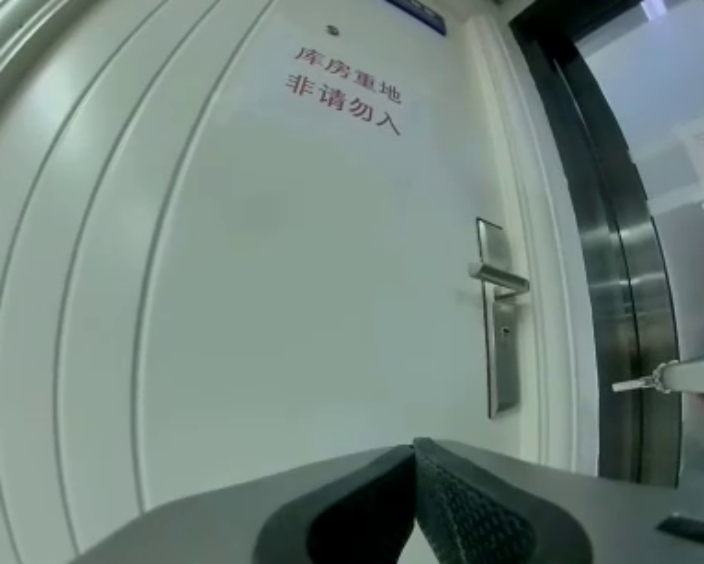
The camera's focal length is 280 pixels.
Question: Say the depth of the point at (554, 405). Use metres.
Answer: 0.361 meters.

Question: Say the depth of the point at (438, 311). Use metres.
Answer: 0.364 meters.

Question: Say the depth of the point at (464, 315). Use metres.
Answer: 0.382 meters.

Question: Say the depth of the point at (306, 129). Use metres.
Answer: 0.354 meters.

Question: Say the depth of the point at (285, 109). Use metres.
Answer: 0.348 meters.

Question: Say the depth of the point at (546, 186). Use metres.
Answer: 0.508 meters.

